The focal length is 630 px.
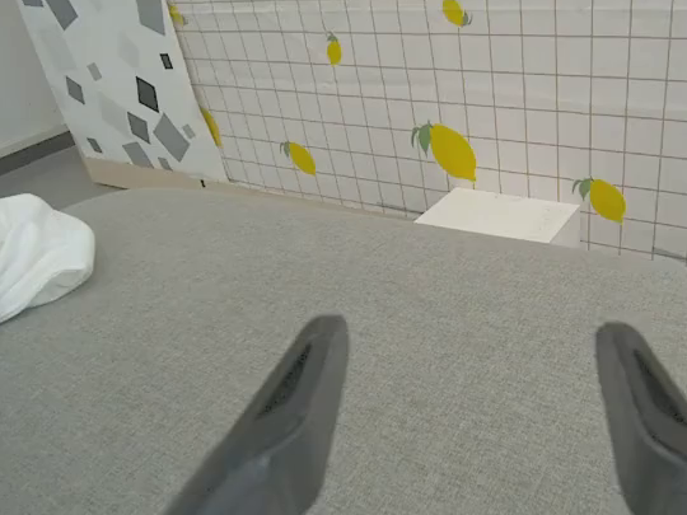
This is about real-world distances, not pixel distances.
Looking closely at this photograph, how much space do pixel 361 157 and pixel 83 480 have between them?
0.898 m

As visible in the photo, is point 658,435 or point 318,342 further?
point 318,342

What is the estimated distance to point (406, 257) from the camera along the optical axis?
16.11 inches

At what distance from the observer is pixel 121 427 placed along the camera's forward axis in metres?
0.312

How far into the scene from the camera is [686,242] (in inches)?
32.16

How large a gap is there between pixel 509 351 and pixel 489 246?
0.113 meters

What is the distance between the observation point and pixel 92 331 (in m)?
0.396

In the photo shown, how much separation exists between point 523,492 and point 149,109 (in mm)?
1374

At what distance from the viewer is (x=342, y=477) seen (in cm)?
25.4

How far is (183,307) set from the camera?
0.401m

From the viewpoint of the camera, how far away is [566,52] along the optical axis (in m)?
0.802

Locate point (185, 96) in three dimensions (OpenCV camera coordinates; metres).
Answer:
(-0.313, -0.326, 1.345)

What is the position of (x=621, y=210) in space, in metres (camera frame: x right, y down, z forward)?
(0.400, -0.069, 0.857)

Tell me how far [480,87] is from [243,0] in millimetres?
463

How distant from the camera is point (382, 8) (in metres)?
0.954

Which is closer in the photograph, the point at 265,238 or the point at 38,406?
the point at 38,406

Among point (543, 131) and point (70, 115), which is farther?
point (70, 115)

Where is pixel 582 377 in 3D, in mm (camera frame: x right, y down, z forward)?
(110, 55, 274)

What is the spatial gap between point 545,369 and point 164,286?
0.848 ft

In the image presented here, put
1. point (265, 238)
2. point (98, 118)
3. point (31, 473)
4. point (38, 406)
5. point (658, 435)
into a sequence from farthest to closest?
point (98, 118)
point (265, 238)
point (38, 406)
point (31, 473)
point (658, 435)

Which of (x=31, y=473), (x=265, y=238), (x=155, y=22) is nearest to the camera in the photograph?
(x=31, y=473)

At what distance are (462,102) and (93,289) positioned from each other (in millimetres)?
658

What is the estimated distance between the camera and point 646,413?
0.079m
